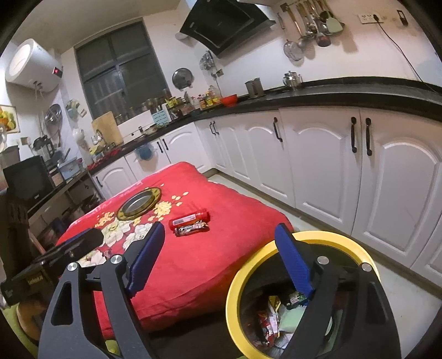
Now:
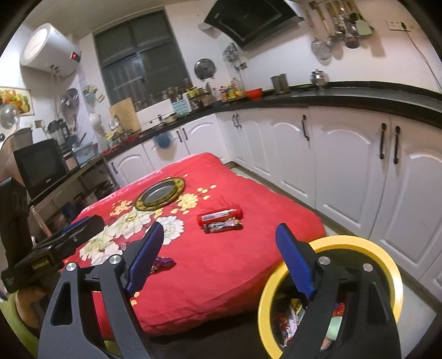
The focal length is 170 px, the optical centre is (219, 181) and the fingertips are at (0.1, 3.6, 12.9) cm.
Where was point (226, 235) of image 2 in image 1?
[194, 237]
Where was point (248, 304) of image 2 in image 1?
[218, 300]
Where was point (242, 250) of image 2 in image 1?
[207, 249]
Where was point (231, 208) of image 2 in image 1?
[199, 212]
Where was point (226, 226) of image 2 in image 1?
[194, 229]
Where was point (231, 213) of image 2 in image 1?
[198, 217]
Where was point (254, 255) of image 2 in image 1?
[217, 254]
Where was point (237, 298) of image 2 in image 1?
[204, 294]
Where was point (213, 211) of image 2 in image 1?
[182, 215]
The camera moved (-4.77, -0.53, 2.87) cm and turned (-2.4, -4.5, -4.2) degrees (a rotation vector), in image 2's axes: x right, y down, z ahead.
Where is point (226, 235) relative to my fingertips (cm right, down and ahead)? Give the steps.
In image 1: (194, 237)
Lens distortion: too large to triangulate
Depth ≈ 32.3 cm
Right of the camera ≈ 1.2 cm
Down from the camera ≈ 10.7 cm
Offset = (right, down, depth) − fingertips = (1.2, 10.7, 32.3) − (0.1, 3.6, 12.9) = (1.1, 7.1, 19.4) cm
Between the fingers? no
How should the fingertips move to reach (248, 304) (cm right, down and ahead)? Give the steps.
In image 1: (218, 300)
Lens distortion: too large to triangulate
Depth ≈ 23.7 cm
Right of the camera ≈ 5.0 cm
Down from the camera ≈ 21.5 cm
Offset = (right, down, depth) − fingertips = (5.0, 21.5, 23.7) − (0.1, 3.6, 12.9) = (4.9, 17.9, 10.8) cm
Between the fingers? no
